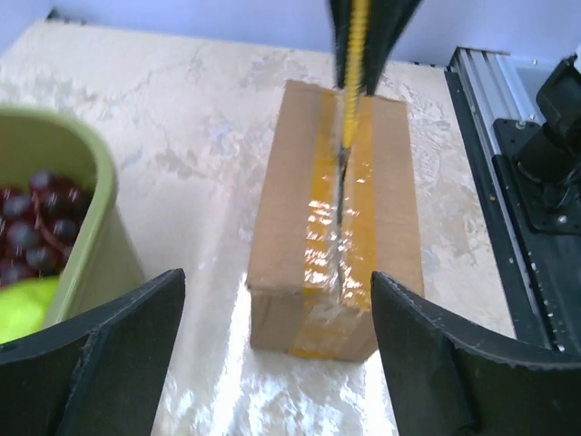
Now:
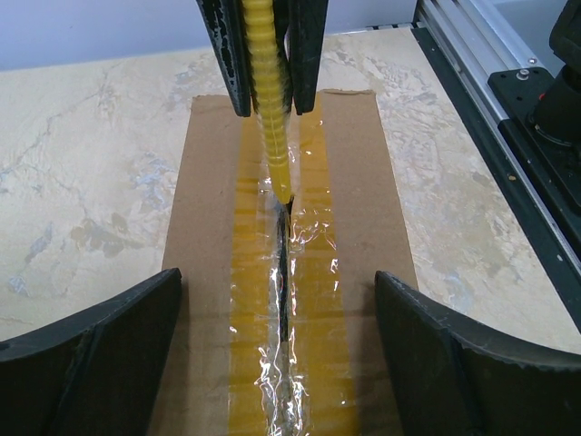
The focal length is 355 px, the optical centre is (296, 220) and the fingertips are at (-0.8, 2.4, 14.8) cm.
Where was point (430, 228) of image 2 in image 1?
[420, 215]
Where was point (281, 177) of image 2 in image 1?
[350, 129]
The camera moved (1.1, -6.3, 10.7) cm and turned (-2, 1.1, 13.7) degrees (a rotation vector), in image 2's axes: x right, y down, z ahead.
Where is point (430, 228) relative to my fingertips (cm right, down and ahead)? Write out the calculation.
Same point in image 1: (420, 215)
Lens distortion: small
With the camera's turn undone = (420, 215) rotated by (2, -1.1, -13.7) degrees = (407, 174)
Disparity in y = 174 - 228 = -54 px
Pixels from centre = 174 - 220 = -46 px
Depth = (focal length * move down - pixels from centre * move ahead) / disparity = (355 * (-6.3) - (-46) * 10.7) / (-54) = (-2236.5 - (-492.2)) / (-54) = -1744.3 / (-54) = 32.3 cm
Right of the camera = (x - centre x) * depth / focal length = (430 - 296) * 32.3 / 355 = 12.2 cm
Down from the camera = (y - centre y) * depth / focal length = (228 - 220) * 32.3 / 355 = 0.7 cm
Offset = (right, down, depth) - fingertips = (12.2, 0.7, 32.3) - (-0.8, 2.4, 14.8) = (13.0, -1.7, 17.5) cm
Between the fingers? no
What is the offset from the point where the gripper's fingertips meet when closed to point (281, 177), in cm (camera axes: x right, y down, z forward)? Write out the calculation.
Same point in image 1: (350, 129)
Lens distortion: small
With the camera's turn undone = (350, 129) rotated by (2, -1.1, -13.7) degrees = (319, 106)
Disparity in y = 106 - 177 = -71 px
Pixels from centre = 106 - 220 = -114 px
Depth = (focal length * move down - pixels from centre * move ahead) / disparity = (355 * (-6.3) - (-114) * 10.7) / (-71) = (-2236.5 - (-1219.8)) / (-71) = -1016.7 / (-71) = 14.3 cm
Right of the camera = (x - centre x) * depth / focal length = (281 - 296) * 14.3 / 355 = -0.6 cm
Down from the camera = (y - centre y) * depth / focal length = (177 - 220) * 14.3 / 355 = -1.7 cm
Offset = (right, down, depth) - fingertips = (-0.6, -1.7, 14.3) - (-0.8, 2.4, 14.8) = (0.2, -4.1, -0.5) cm
Between the fingers? no
